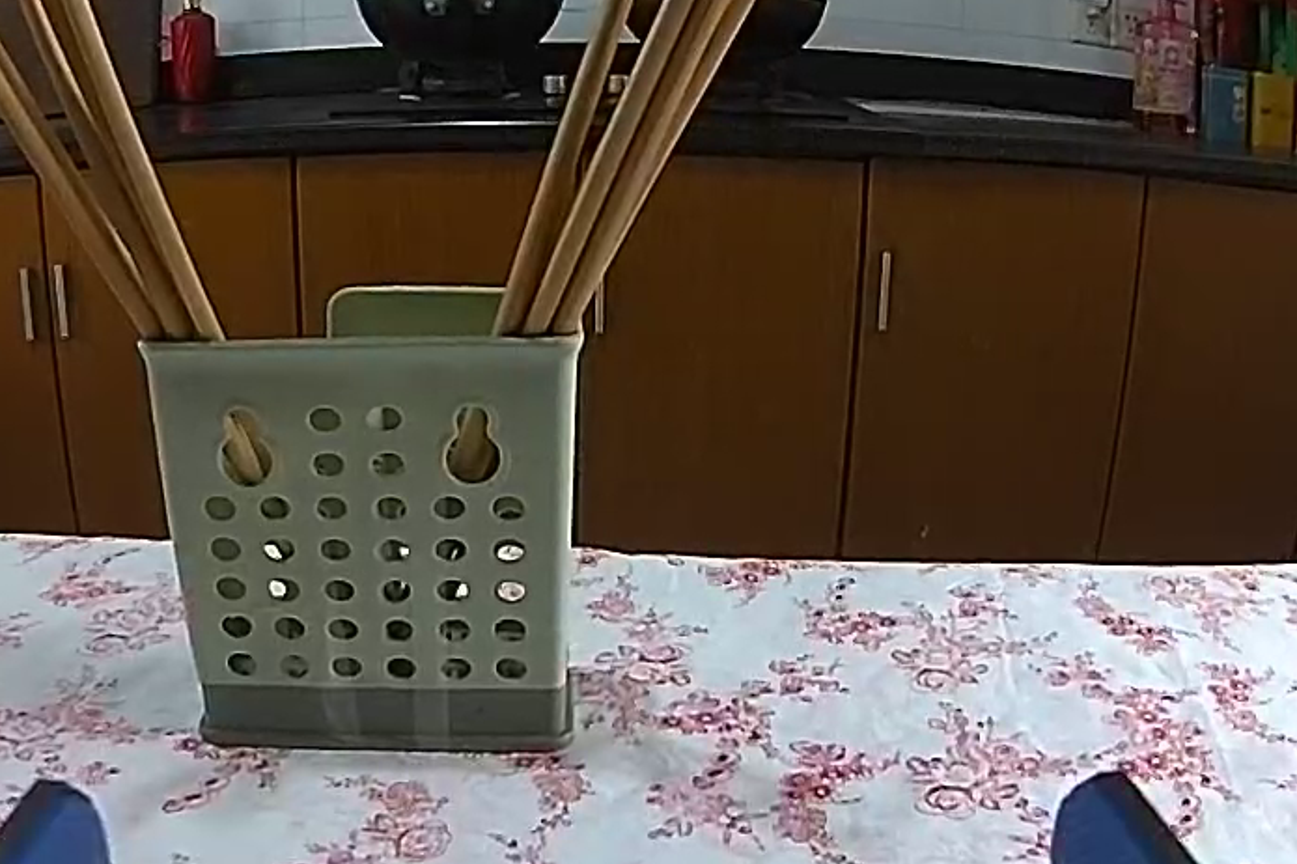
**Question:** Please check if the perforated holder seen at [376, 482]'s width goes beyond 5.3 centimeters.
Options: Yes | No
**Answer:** Yes

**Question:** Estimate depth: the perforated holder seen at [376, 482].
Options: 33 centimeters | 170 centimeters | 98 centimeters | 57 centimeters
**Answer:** 33 centimeters

